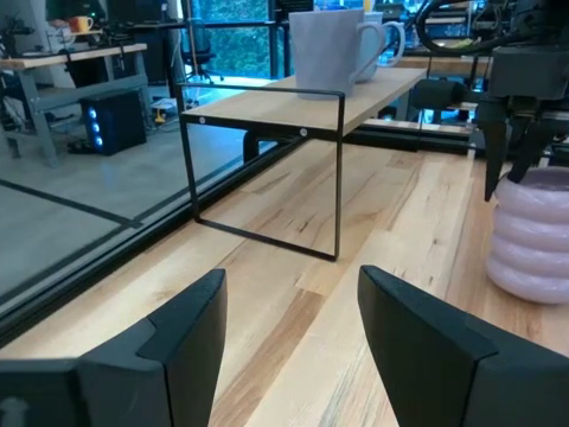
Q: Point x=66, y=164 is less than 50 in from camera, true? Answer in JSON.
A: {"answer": false}
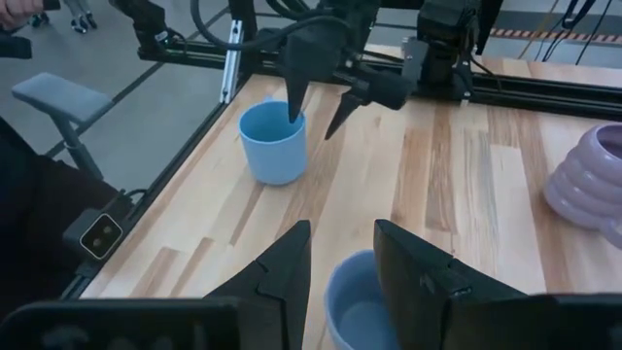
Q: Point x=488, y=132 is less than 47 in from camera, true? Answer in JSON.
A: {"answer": true}
